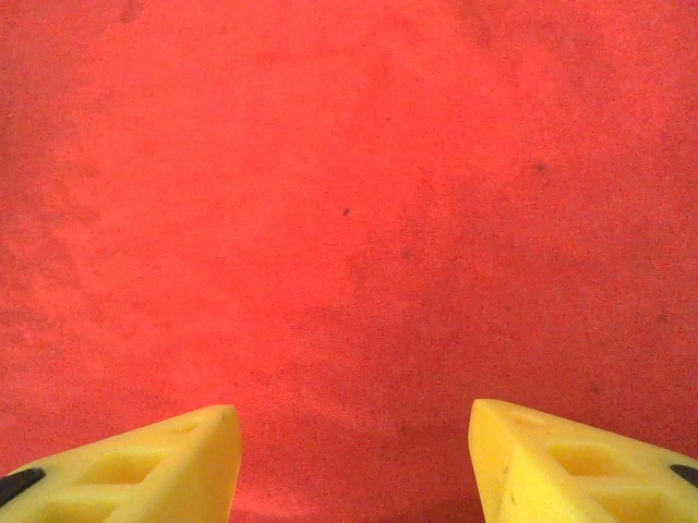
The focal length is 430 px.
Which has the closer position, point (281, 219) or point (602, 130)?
point (602, 130)

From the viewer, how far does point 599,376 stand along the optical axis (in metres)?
0.110

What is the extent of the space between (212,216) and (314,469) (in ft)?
0.330

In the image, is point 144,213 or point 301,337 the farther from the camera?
point 144,213

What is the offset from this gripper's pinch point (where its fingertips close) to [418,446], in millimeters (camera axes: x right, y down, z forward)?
(18, 18, 28)

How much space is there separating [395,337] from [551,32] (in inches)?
4.33

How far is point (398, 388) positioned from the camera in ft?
0.418

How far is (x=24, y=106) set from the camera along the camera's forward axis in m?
0.237

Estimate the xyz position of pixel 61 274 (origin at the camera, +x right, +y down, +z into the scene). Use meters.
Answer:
(-0.132, 0.005, 0.193)

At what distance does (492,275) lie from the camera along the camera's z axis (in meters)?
0.125

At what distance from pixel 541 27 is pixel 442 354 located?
110mm

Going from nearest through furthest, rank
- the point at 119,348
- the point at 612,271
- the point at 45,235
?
the point at 612,271
the point at 119,348
the point at 45,235

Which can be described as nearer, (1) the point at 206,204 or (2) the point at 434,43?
(2) the point at 434,43

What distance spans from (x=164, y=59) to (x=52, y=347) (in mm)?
142

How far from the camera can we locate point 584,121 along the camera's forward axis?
0.413 feet

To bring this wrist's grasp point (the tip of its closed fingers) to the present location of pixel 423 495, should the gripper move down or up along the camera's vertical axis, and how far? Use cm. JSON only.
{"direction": "down", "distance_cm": 3.0}

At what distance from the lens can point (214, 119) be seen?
0.595ft

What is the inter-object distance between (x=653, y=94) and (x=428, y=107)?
0.214 feet

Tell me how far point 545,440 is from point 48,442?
19.1cm

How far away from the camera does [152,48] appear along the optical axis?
0.683 ft

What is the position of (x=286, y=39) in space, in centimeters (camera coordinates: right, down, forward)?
(-2.7, -9.3, 17.7)

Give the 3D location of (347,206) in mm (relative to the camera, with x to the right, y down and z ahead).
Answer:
(-1, -19, 148)

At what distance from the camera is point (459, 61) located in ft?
0.477

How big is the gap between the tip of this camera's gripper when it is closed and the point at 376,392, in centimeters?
3.7

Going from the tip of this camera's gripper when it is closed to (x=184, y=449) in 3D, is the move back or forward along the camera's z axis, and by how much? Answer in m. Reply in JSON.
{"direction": "back", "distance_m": 0.023}

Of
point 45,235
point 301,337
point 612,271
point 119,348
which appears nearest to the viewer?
point 612,271

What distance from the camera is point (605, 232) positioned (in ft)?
0.383
